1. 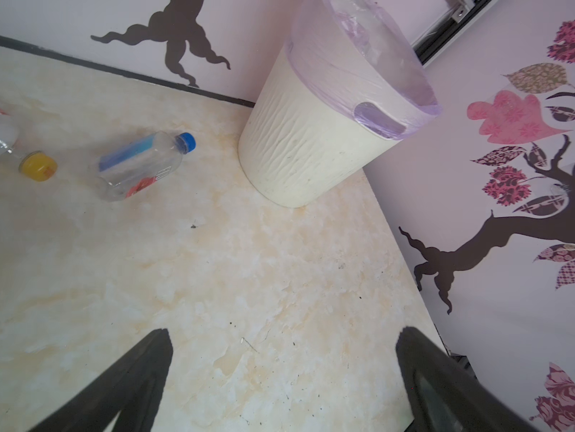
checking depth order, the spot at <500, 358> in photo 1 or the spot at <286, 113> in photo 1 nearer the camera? I'd say the spot at <286, 113> in photo 1.
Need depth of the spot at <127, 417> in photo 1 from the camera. 8.0 centimetres, roughly.
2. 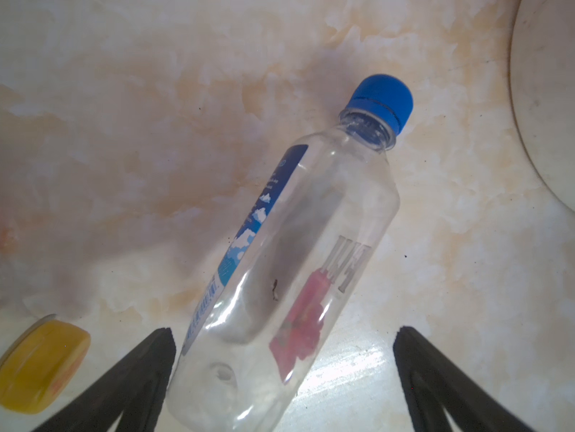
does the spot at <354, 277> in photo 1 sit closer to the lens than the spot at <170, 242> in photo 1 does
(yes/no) no
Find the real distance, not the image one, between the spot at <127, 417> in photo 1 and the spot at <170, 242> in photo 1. Roughly 31.0 centimetres in a straight line.
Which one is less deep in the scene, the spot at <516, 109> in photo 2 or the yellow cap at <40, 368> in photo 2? Looks like the yellow cap at <40, 368> in photo 2.
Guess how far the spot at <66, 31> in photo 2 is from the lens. 12.0 centimetres.
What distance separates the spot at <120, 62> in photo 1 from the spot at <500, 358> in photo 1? I get 105.5 centimetres.
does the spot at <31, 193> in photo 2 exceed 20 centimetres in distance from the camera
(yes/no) no
